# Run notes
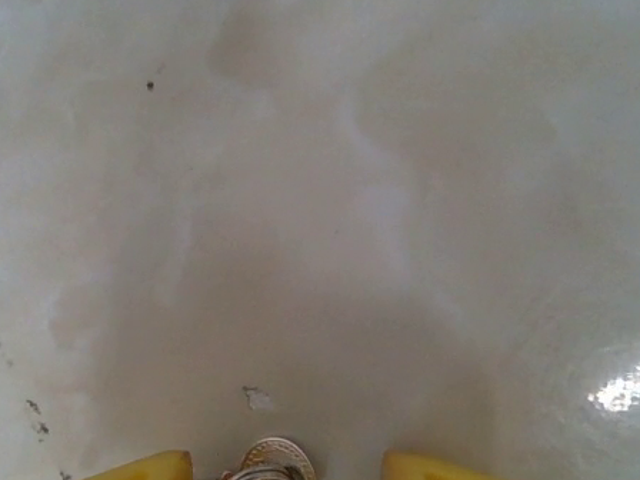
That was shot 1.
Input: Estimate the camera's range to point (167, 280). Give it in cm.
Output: 9.4
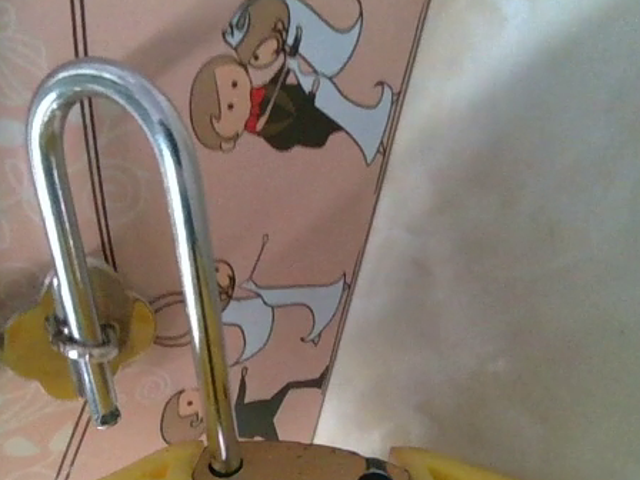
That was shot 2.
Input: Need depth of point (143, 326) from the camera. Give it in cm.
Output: 9.0
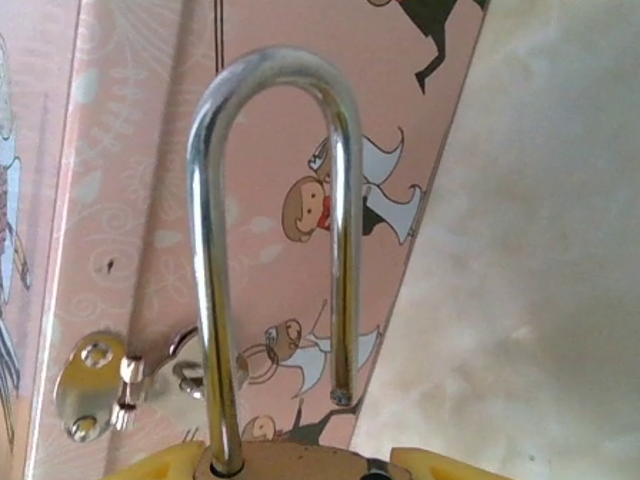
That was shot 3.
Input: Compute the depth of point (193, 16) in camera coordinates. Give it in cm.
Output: 9.3
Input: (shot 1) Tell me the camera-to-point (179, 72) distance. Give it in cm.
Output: 9.1
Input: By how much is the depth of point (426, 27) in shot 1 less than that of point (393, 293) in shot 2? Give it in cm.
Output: 2.1
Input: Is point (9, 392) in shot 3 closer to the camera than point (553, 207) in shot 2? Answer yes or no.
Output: No.
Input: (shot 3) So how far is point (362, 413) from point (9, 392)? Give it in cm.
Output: 8.9
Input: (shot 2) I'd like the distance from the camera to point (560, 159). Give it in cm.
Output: 8.3
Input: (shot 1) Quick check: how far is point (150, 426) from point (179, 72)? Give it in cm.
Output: 6.1
